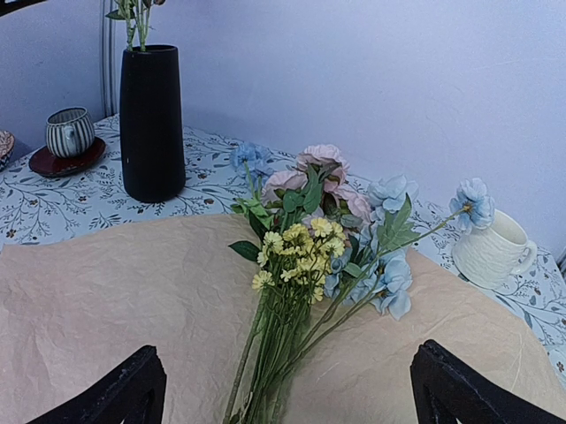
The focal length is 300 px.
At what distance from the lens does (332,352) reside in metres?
0.26

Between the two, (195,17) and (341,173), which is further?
(195,17)

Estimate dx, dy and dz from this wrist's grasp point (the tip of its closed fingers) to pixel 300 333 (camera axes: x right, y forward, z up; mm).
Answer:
(13, 159, -57)

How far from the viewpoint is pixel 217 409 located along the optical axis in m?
0.20

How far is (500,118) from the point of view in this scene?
16.34 inches

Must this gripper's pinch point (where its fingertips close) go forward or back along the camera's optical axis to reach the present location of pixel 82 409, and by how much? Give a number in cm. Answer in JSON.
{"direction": "back", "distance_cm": 4.2}

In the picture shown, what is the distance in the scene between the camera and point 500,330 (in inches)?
10.04

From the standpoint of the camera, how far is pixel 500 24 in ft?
1.11

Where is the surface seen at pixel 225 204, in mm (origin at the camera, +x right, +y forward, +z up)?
(-85, 436, 8)

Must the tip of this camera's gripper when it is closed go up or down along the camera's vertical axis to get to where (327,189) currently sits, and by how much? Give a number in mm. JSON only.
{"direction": "up", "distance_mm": 79}

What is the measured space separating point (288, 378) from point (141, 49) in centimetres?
41.8

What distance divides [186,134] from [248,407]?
22.12 inches

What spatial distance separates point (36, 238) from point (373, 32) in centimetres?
60.1

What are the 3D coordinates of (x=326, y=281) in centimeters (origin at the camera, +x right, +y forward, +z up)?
(4.4, 30.4, -7.4)

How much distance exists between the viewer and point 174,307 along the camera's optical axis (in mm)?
276

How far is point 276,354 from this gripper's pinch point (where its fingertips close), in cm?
15.4

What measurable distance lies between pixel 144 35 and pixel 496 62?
544 millimetres

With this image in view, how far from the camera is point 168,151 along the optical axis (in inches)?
15.00

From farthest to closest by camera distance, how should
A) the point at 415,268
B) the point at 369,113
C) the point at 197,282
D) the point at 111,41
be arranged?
the point at 111,41 > the point at 369,113 > the point at 415,268 > the point at 197,282

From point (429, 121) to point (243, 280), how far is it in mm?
409

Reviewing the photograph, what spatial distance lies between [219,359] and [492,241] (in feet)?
1.18

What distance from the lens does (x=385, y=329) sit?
11.21 inches

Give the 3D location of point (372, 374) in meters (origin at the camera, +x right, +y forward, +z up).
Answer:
(0.082, 0.241, -0.151)

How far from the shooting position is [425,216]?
1.628 ft

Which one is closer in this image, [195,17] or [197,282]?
[197,282]

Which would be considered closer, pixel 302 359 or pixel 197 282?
pixel 302 359

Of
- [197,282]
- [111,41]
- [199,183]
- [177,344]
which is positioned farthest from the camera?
[111,41]
